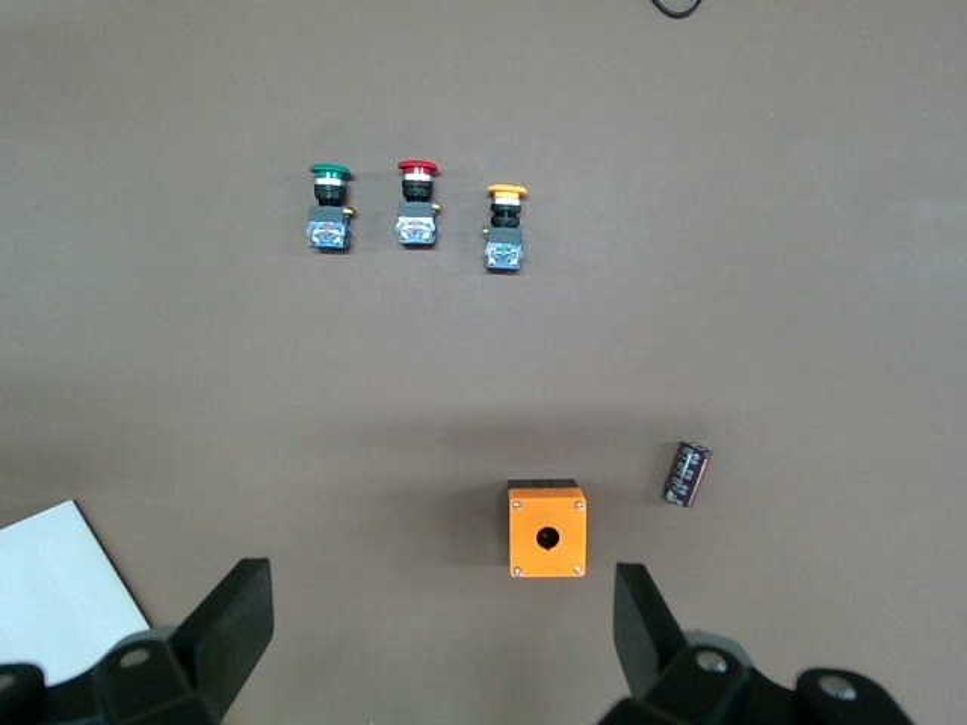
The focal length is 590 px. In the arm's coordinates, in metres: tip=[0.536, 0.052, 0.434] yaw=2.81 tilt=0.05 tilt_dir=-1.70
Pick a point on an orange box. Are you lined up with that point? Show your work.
Orange box: pixel (546, 509)
Going straight down, the gripper lands at: (477, 394)
Gap right in the image: about 0.064 m
Gap up in the image: about -0.104 m
Image right, in the arm's axes = (cos(yaw), sin(yaw)) = (cos(2.81), sin(2.81)) = (-0.946, 0.326)
Image up, in the arm's axes = (-sin(yaw), cos(yaw)) = (-0.326, -0.946)
Move = gap right * image right + gap up * image up = 0.064 * (-0.946, 0.326) + (-0.104) * (-0.326, -0.946) = (-0.027, 0.119) m
Target = tip + move = (0.536, 0.052) + (-0.027, 0.119) = (0.509, 0.171) m
Distance to move = sqrt((-0.027)^2 + 0.119^2) = 0.122 m
Lined up (within 0.02 m)? 0.122 >= 0.02, so no
